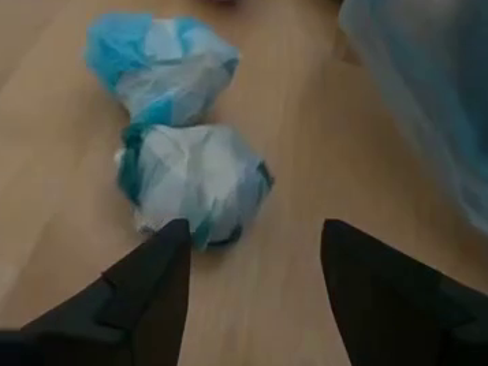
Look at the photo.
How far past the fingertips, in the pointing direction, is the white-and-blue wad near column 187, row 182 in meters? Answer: 0.038 m
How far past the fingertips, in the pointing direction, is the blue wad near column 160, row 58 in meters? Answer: 0.069 m
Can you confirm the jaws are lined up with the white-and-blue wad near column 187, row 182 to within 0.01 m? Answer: no
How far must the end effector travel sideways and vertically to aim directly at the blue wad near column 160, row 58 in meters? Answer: left by 0.032 m, then up by 0.037 m
